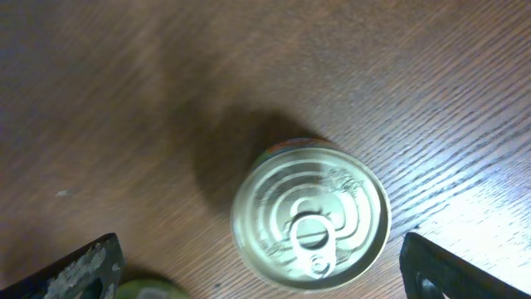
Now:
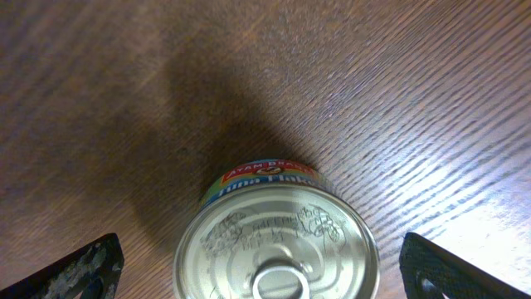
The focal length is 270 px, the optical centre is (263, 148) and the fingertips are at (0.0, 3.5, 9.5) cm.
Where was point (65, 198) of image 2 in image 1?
[143, 165]
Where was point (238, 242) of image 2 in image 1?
[282, 194]
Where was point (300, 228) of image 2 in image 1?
[329, 185]
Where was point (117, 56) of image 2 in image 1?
[192, 56]
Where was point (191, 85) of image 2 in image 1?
[246, 78]
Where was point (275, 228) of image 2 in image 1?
[310, 185]
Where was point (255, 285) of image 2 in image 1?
[293, 230]
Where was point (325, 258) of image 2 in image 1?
[348, 211]
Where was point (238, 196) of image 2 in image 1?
[283, 158]
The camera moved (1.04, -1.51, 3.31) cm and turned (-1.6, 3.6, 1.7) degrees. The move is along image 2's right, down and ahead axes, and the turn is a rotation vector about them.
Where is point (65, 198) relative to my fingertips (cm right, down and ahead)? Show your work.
Match in image 1: (143, 165)
Lens distortion: small
Corrected for the turn = (143, 165) rotated by (1.6, -3.6, -1.7) degrees = (123, 162)
Disparity in x = 123 - 65 = 58 px
Pixels from centre = 123 - 263 = -140 px
Depth = (focal length * move right - pixels from centre * move ahead) / disparity = (270 * 1.04 - (-140) * 3.31) / 58 = (280.8 - (-463.4)) / 58 = 744.2 / 58 = 12.8 cm
Right of the camera = (x - centre x) * depth / focal length = (65 - 263) * 12.8 / 270 = -9.4 cm
Down from the camera = (y - centre y) * depth / focal length = (198 - 148) * 12.8 / 270 = 2.4 cm
From the fingertips = (right, down, depth) - fingertips = (-9.4, 2.4, 12.8) - (0.0, 3.5, 9.5) = (-9.4, -1.1, 3.3) cm
Between the fingers? no
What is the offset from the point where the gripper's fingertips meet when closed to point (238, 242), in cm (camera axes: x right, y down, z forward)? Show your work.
Match in image 1: (282, 194)
Lens distortion: small
Corrected for the turn = (282, 194) rotated by (1.6, -3.6, -1.7) degrees = (266, 186)
Disparity in y = 186 - 242 = -56 px
Pixels from centre = 186 - 148 = 38 px
Depth = (focal length * move down - pixels from centre * move ahead) / disparity = (270 * (-1.51) - 38 * 3.31) / (-56) = (-407.7 - 125.78) / (-56) = -533.48 / (-56) = 9.5 cm
Right of the camera = (x - centre x) * depth / focal length = (238 - 263) * 9.5 / 270 = -0.9 cm
Down from the camera = (y - centre y) * depth / focal length = (242 - 148) * 9.5 / 270 = 3.3 cm
From the fingertips = (right, down, depth) - fingertips = (-0.9, 3.3, 9.5) - (0.0, 3.5, 9.5) = (-0.9, -0.2, 0.0) cm
Between the fingers? yes
